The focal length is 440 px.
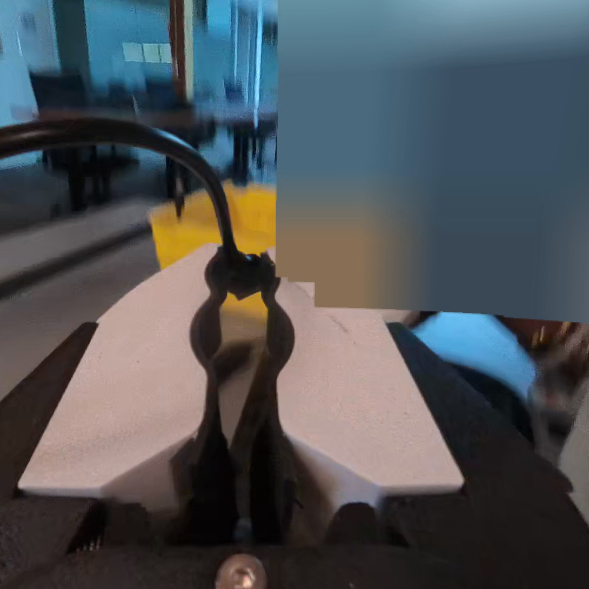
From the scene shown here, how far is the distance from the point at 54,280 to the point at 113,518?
22.06 inches

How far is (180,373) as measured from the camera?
0.265ft

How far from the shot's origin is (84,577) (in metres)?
0.05

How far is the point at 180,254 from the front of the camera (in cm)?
48.2

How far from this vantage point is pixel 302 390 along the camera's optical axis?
7.9 centimetres

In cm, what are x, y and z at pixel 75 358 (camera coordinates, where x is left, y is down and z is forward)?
(4.3, 1.3, 8.2)

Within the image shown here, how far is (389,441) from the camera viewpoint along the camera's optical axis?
7.2cm

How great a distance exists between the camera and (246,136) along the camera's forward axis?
443.3 centimetres

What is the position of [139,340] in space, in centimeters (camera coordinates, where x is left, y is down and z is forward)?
(3.3, 0.9, 8.7)

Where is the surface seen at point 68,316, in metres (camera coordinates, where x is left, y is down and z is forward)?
(0.250, 0.024, 0.454)

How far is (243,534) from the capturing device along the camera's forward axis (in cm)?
25.5

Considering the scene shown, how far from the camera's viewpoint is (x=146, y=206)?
897mm

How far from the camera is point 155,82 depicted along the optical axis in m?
4.05

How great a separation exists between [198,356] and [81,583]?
0.04 meters
